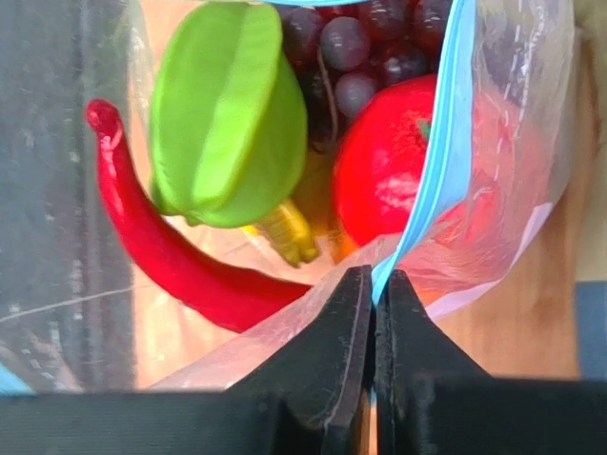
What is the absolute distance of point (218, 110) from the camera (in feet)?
0.671

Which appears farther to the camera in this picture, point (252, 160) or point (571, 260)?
point (571, 260)

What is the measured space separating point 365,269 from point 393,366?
2.13 inches

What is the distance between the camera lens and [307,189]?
242 mm

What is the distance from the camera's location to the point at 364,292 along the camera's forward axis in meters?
0.126

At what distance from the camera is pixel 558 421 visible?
0.105 ft

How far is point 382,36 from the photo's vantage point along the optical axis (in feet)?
0.736

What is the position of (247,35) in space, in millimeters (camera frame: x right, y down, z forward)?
(-18, -65, 209)

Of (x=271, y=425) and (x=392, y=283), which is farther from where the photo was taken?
(x=392, y=283)

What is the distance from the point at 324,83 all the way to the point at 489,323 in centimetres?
19.1

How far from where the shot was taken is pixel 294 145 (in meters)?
0.219

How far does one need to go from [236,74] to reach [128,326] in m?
0.267

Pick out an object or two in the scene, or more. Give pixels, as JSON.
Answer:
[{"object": "gaping zip-top bag", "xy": [13, 205]}]

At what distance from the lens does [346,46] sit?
22.3cm

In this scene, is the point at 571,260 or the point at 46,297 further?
the point at 46,297

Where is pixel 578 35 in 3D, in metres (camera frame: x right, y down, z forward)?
(0.142, -0.099, 0.299)

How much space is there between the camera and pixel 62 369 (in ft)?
1.430

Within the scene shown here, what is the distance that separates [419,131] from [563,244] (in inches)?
6.95
